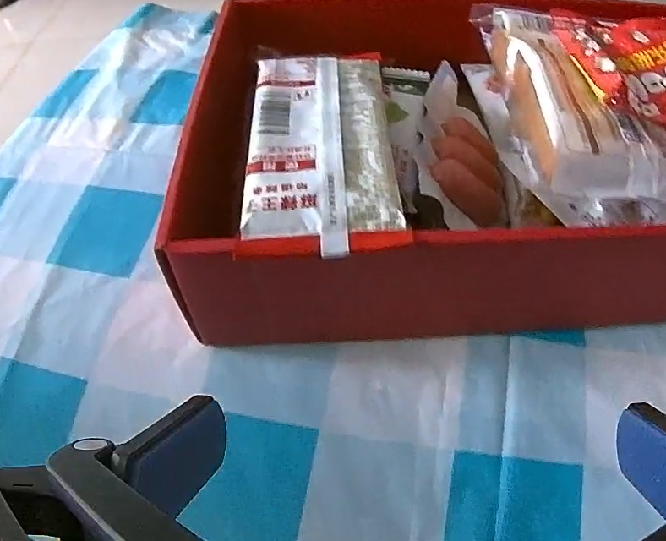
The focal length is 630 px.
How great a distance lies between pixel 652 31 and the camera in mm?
259

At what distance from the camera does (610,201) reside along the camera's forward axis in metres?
0.229

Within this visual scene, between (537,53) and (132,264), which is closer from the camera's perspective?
(537,53)

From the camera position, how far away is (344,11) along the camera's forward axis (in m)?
0.338

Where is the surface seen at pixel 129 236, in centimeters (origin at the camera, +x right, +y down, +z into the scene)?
(-10.7, -1.8, 32.1)

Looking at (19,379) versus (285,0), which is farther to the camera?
(285,0)

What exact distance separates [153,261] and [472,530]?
19.6cm

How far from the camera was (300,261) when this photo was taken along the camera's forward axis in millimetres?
228

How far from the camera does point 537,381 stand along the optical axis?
0.853ft

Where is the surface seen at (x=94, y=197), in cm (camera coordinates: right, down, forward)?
(-13.7, -4.1, 34.1)

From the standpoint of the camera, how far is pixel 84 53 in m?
0.926

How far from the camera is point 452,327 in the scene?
0.874 ft

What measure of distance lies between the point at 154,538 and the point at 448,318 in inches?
7.91

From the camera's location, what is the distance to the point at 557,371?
261 mm

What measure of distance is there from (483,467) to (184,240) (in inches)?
5.72

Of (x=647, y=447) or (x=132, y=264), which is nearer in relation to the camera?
(x=647, y=447)

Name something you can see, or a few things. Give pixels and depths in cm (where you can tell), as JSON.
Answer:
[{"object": "checked tablecloth", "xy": [341, 452], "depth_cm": 24.9}, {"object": "long white pack", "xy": [290, 150], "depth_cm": 24.7}, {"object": "sausage pack", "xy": [461, 166], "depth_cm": 27.9}, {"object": "clear bread pack", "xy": [580, 123]}, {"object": "red cardboard box", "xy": [494, 277], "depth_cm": 23.8}, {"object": "red bag", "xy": [665, 73], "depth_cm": 24.7}]
